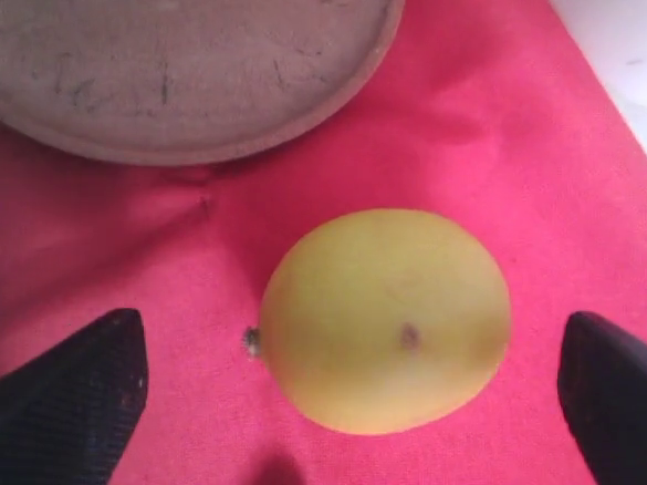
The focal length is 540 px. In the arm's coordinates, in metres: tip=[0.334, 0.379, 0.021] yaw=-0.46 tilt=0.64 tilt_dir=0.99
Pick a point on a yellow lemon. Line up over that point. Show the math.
Yellow lemon: at (387, 320)
Where the gripper would land: (349, 342)
Error right in the image ≈ 0.007 m
Error up in the image ≈ 0.004 m
Image right, in the arm's axes = (cos(yaw), sin(yaw)) = (cos(-0.46), sin(-0.46)) = (0.896, -0.444)
Image up, in the arm's axes = (-sin(yaw), cos(yaw)) = (0.444, 0.896)
Move = error right × image right + error up × image up = 0.007 × (0.896, -0.444) + 0.004 × (0.444, 0.896) = (0.008, 0.000) m
Target = tip + move = (0.334, 0.379) + (0.008, 0.000) = (0.342, 0.379) m
Distance to move = √(0.008² + 0.000²) = 0.008 m
Lined up before the move (within 0.02 m)? 0.008 < 0.02, so yes
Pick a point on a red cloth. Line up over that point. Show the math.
Red cloth: at (487, 120)
Where the gripper would land: (349, 342)
Error right in the image ≈ 0.049 m
Error up in the image ≈ 0.074 m
Image right, in the arm's axes = (cos(yaw), sin(yaw)) = (cos(-0.46), sin(-0.46)) = (0.896, -0.444)
Image up, in the arm's axes = (-sin(yaw), cos(yaw)) = (0.444, 0.896)
Move = error right × image right + error up × image up = 0.049 × (0.896, -0.444) + 0.074 × (0.444, 0.896) = (0.077, 0.045) m
Target = tip + move = (0.334, 0.379) + (0.077, 0.045) = (0.411, 0.424) m
Distance to move = √(0.077² + 0.045²) = 0.089 m
Lined up before the move (within 0.02 m)? 0.089 ≥ 0.02, so no
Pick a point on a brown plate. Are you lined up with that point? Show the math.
Brown plate: at (189, 43)
Where the gripper would land: (349, 342)
Error right in the image ≈ -0.048 m
Error up in the image ≈ 0.091 m
Image right, in the arm's axes = (cos(yaw), sin(yaw)) = (cos(-0.46), sin(-0.46)) = (0.896, -0.444)
Image up, in the arm's axes = (-sin(yaw), cos(yaw)) = (0.444, 0.896)
Move = error right × image right + error up × image up = -0.048 × (0.896, -0.444) + 0.091 × (0.444, 0.896) = (-0.003, 0.103) m
Target = tip + move = (0.334, 0.379) + (-0.003, 0.103) = (0.331, 0.482) m
Distance to move = √((-0.003)² + 0.103²) = 0.103 m
Lined up (within 0.02 m)? 0.103 ≥ 0.02, so no
